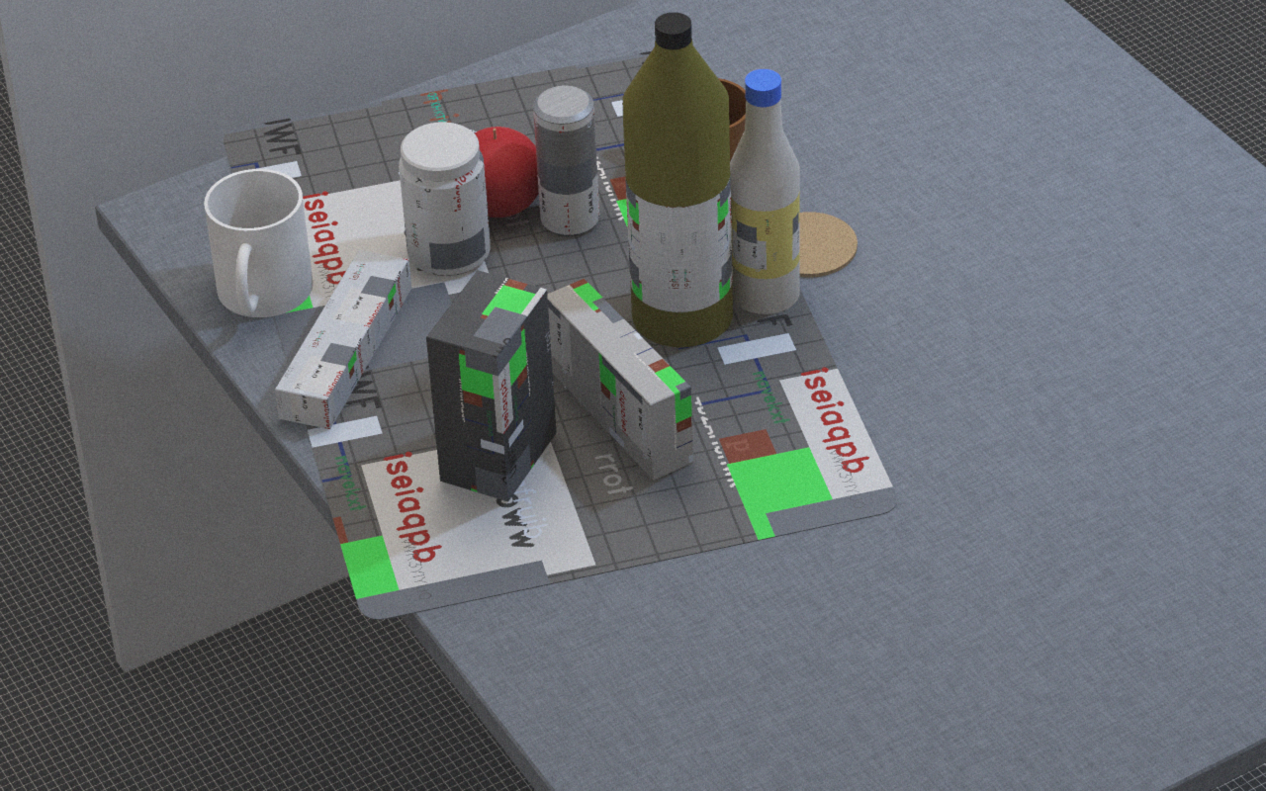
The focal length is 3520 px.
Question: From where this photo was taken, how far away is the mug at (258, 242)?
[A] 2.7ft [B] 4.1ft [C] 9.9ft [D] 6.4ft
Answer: C

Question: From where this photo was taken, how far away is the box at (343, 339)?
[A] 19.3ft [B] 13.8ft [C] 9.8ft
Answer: C

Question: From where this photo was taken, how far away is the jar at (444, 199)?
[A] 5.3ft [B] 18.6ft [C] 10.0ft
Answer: C

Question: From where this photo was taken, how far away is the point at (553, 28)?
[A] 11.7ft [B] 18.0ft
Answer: A

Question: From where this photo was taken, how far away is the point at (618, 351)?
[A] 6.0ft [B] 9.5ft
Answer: B

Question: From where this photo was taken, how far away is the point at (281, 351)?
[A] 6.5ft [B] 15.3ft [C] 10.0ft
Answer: C

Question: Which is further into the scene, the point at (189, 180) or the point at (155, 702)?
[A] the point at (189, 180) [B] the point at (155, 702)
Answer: B

